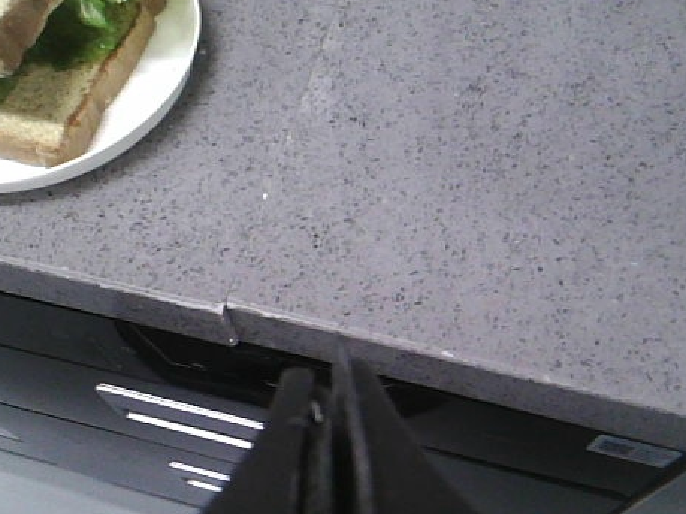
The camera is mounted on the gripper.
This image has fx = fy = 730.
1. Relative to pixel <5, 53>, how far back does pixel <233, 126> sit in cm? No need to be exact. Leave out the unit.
7
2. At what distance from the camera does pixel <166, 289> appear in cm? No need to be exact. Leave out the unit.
32
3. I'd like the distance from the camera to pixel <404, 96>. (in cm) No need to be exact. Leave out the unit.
37
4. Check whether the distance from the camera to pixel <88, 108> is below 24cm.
No
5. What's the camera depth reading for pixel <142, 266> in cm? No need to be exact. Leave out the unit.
32
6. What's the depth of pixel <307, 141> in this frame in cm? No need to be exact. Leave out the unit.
36
